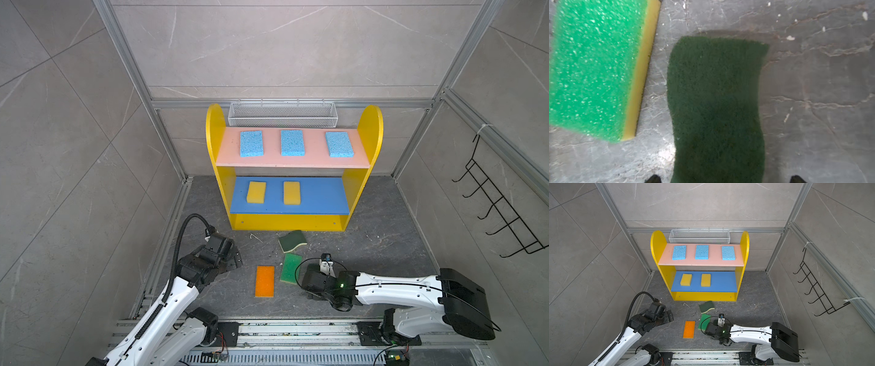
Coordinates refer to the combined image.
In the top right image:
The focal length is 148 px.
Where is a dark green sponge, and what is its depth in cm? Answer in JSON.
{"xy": [716, 120], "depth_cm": 10.4}
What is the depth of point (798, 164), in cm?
12.5
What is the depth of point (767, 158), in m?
0.127
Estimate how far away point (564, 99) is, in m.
0.116
